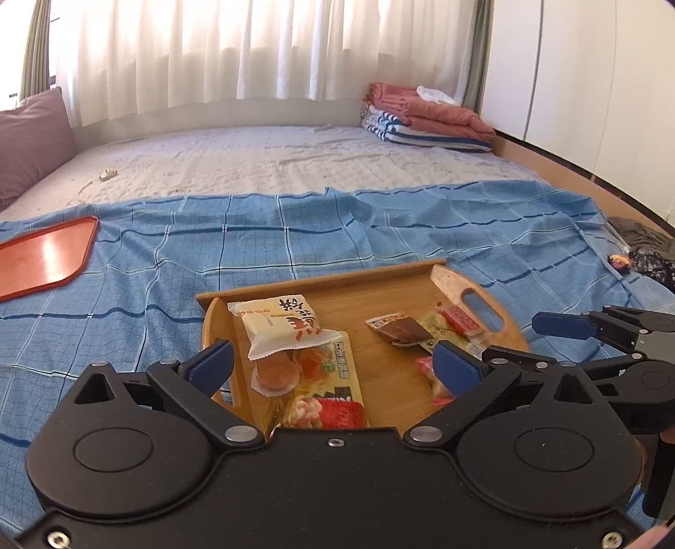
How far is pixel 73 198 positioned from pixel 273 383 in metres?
0.85

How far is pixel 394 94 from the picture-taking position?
1.33 meters

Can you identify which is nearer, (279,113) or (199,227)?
(199,227)

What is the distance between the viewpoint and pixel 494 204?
0.76 metres

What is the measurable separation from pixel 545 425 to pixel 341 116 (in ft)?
5.36

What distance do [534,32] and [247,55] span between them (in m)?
1.31

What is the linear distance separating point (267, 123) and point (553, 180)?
132.7cm

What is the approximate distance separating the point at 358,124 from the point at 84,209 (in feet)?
4.46

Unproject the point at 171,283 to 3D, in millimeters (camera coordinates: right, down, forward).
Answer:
(-226, 23, 389)

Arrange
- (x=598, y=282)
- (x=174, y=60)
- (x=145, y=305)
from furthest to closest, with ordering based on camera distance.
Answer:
(x=174, y=60)
(x=598, y=282)
(x=145, y=305)

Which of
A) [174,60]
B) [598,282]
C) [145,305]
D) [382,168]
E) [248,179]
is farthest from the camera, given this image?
[174,60]

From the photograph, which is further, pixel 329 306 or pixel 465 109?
pixel 465 109

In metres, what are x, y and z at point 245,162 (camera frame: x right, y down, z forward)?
(-0.277, -0.316, 0.904)

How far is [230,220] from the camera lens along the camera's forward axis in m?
0.55

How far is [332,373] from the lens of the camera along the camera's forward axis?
30.6cm

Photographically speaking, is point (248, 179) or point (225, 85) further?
point (225, 85)

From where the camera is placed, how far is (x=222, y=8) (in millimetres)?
983

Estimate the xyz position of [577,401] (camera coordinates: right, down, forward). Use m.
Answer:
(0.072, 0.041, 0.067)

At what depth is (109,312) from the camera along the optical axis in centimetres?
33.4

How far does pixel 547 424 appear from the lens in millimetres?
54

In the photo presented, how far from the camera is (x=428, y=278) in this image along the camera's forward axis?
18.36 inches

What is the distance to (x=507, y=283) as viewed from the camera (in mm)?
480

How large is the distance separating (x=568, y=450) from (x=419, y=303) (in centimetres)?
37.9
